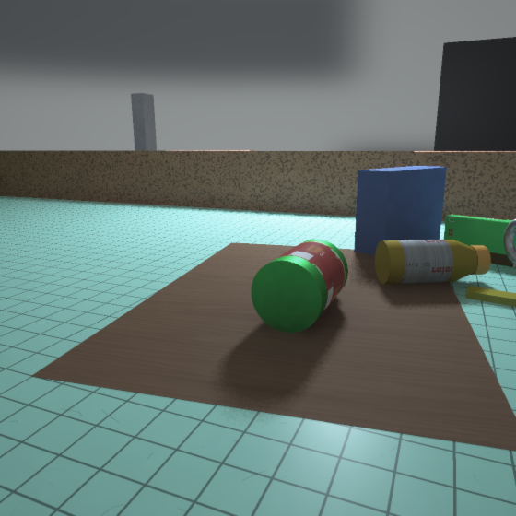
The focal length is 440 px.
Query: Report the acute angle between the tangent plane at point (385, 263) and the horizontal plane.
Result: 90 deg
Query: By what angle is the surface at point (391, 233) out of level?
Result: 90 deg
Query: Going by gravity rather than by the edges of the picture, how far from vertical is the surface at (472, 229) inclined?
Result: 0 deg
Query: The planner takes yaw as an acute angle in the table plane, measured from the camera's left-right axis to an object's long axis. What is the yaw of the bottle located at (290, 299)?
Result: 66 deg
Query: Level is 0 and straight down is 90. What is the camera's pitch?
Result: 14 deg
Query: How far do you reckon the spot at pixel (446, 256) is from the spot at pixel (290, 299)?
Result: 193 millimeters
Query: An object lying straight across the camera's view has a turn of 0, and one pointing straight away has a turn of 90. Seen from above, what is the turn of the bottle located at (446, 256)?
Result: 4 deg
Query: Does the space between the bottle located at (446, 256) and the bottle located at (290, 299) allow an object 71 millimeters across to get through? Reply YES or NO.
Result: NO
